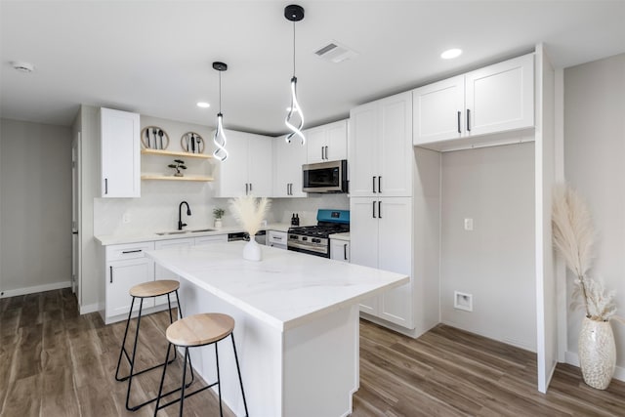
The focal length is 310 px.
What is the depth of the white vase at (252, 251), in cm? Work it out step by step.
Edges: (252, 238), (252, 261)
Physical size ≈ 17.1 cm
Apparent size = 261 − 238 = 23 px
Distance from the camera = focal length × physical size ÷ apparent size = 310 × 17.1 ÷ 23 = 230.5 cm
